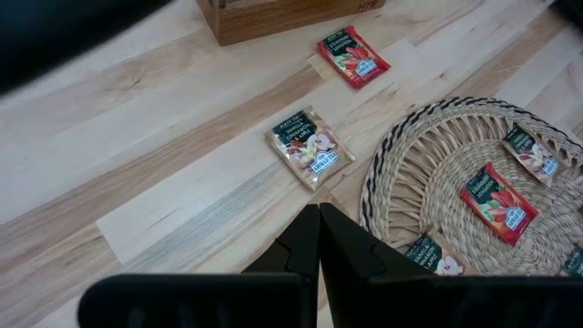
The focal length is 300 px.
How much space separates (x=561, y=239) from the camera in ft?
1.024

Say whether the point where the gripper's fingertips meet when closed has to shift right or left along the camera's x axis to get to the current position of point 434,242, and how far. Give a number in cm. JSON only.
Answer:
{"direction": "right", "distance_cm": 12.2}

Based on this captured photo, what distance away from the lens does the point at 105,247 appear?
22.4 centimetres

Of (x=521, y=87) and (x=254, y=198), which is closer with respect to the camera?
(x=254, y=198)

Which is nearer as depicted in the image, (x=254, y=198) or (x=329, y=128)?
(x=254, y=198)

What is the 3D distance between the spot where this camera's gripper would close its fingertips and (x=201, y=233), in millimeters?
163

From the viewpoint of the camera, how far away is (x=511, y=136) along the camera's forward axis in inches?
13.71

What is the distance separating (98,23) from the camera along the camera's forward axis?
0.965 feet

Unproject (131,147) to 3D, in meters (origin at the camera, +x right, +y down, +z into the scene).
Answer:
(-0.141, -0.017, 0.256)

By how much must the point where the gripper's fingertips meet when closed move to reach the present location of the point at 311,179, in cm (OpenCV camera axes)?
(0.7, -0.6, 16.7)

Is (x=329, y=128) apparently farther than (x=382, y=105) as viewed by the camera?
No

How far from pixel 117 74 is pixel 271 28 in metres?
0.164

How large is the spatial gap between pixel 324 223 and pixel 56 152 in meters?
0.258

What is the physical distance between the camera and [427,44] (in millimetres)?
387

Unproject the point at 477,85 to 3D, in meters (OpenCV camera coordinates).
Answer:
(0.239, -0.105, 0.379)

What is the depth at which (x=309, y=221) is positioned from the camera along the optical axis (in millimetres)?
88

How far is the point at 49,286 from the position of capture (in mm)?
208

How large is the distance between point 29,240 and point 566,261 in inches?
19.14

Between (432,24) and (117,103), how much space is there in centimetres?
40.2

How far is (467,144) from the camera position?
334 millimetres

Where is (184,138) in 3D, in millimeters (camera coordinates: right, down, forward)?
(-100, -26, 270)

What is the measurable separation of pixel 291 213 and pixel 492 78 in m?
0.335

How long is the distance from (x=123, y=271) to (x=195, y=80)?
0.599 ft

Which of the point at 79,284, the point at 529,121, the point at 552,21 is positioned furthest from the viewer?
the point at 552,21

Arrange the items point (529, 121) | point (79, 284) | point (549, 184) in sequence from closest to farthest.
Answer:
point (79, 284) → point (549, 184) → point (529, 121)

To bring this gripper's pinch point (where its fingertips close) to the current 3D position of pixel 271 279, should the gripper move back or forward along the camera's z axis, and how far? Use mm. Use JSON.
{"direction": "back", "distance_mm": 75}

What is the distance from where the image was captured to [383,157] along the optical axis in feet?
0.998
